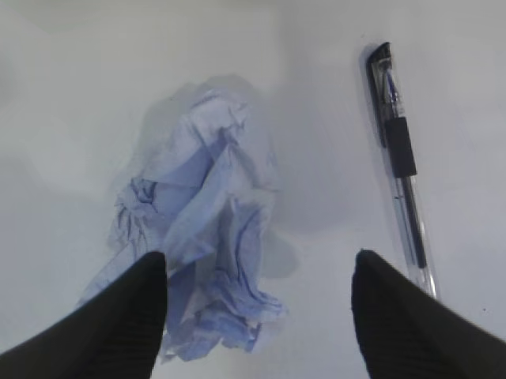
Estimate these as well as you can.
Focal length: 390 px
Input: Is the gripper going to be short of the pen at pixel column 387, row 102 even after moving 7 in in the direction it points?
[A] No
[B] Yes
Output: A
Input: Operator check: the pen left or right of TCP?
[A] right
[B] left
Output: A
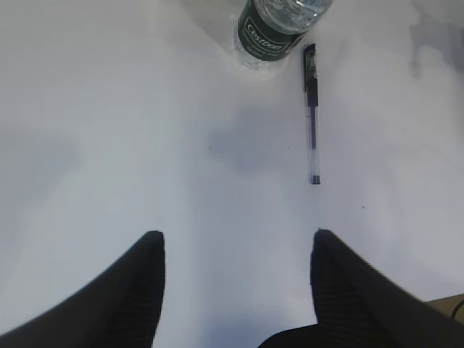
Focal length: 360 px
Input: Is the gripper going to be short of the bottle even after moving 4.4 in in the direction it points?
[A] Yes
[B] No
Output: A
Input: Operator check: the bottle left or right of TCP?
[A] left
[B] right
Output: B
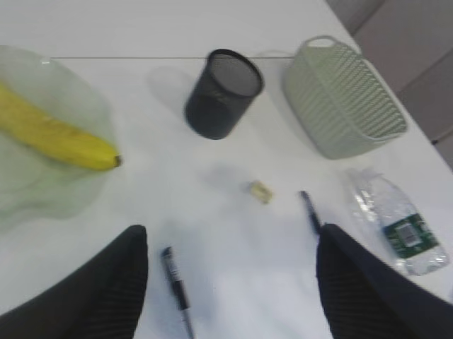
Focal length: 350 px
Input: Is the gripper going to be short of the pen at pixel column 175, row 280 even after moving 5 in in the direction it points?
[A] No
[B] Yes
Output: B
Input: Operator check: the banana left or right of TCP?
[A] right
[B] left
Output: B
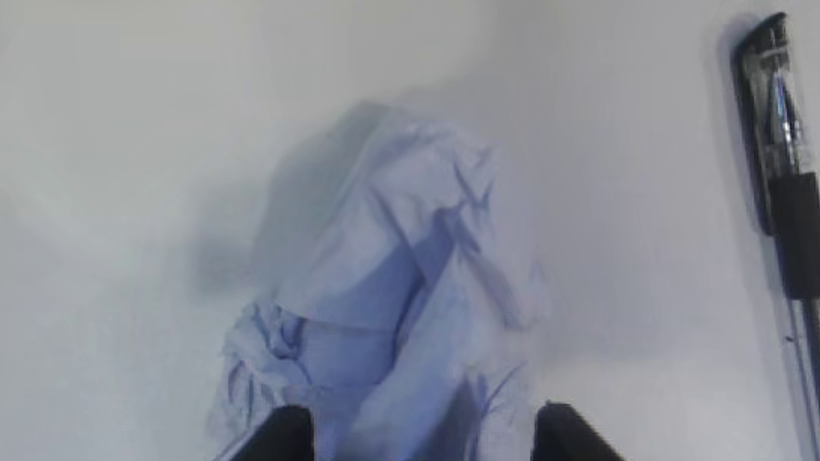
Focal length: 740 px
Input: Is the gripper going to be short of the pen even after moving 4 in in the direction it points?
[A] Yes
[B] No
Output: B
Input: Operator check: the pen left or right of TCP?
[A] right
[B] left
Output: A
